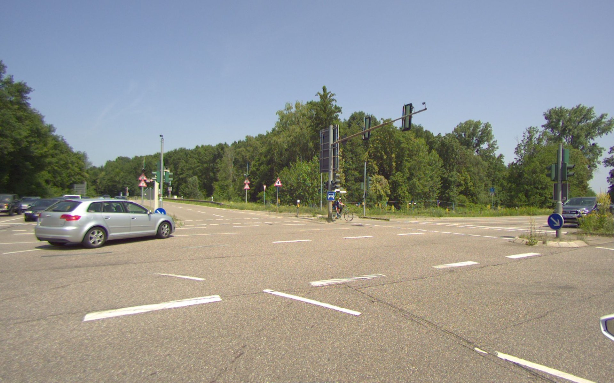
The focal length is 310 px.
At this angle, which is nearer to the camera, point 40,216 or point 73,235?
point 40,216

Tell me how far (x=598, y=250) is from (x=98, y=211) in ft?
48.3

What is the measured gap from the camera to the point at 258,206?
37720 mm

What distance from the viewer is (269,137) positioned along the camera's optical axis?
226ft

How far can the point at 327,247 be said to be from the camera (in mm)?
9286

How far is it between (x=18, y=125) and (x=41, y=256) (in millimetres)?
47027

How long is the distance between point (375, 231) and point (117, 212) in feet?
31.9

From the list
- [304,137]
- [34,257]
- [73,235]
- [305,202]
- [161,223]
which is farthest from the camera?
[304,137]

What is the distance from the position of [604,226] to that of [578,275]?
10.7 meters

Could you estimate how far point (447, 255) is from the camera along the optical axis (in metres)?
8.09

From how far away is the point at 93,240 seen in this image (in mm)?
10110

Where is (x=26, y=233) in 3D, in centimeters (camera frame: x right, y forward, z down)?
(-728, 811, 98)

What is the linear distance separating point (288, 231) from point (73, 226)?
7.52m

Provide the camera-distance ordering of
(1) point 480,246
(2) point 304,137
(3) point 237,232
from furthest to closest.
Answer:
1. (2) point 304,137
2. (3) point 237,232
3. (1) point 480,246

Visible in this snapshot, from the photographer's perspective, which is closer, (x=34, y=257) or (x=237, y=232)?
(x=34, y=257)

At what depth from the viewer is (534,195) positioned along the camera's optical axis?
60421 mm

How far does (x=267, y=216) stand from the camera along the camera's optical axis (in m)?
23.3

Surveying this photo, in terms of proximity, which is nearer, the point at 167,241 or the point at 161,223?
the point at 167,241

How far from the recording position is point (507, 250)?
29.3 ft

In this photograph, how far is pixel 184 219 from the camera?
2019cm

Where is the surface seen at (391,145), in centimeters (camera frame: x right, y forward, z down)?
(1778, 6811, -1019)

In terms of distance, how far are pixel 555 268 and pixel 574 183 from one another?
314 feet

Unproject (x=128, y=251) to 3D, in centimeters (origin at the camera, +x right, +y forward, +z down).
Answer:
(-473, 821, 145)
